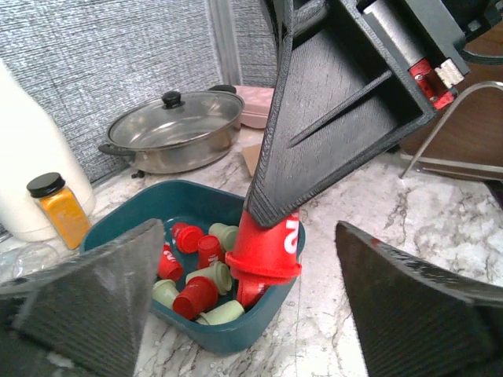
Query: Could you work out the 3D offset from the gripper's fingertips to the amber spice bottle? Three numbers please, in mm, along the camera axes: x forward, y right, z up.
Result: (255, -252, 4)
